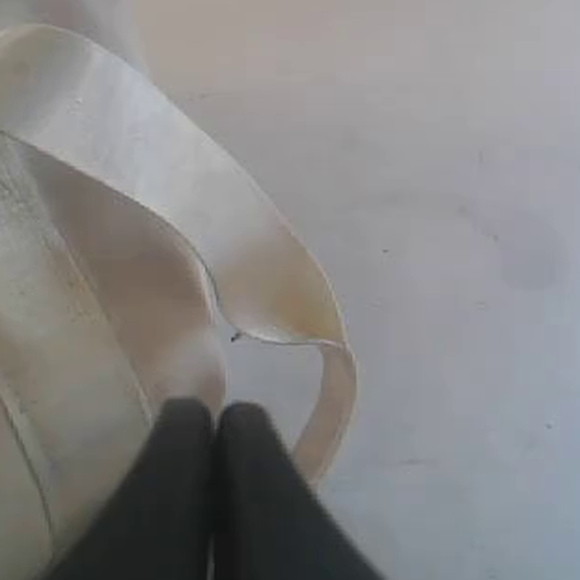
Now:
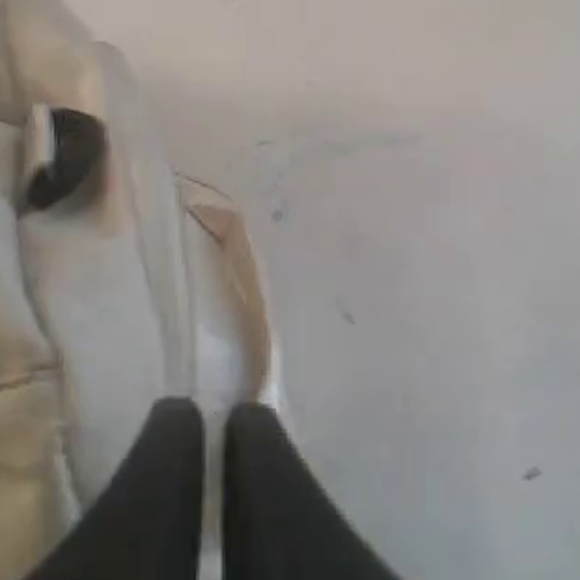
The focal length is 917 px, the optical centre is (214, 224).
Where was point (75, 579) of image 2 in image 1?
on the gripper
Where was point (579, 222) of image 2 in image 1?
[259, 153]
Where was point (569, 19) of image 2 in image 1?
[244, 24]
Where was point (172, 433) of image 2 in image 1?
on the gripper
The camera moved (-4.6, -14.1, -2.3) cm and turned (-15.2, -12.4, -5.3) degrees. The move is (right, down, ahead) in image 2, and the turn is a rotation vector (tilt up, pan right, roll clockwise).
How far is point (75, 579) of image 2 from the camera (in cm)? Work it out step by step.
Match in image 1: it moves with the camera, so can't triangulate
Depth ≈ 7.7 cm
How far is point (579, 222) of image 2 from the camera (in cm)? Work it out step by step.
Match in image 1: (259, 153)
Lens distortion: small
Without the rotation = (259, 153) rotated by (15.2, 12.4, 5.3) degrees = (492, -96)
Shift in y = -96 - 222 = -318 px
Pixels from centre = -96 - 224 = -320 px
Depth = (focal length * move down - pixels from centre * move ahead) / shift = (917 * (-14.1) - (-320) * (-2.3)) / (-318) = (-12929.7 - 736) / (-318) = -13665.7 / (-318) = 43.0 cm
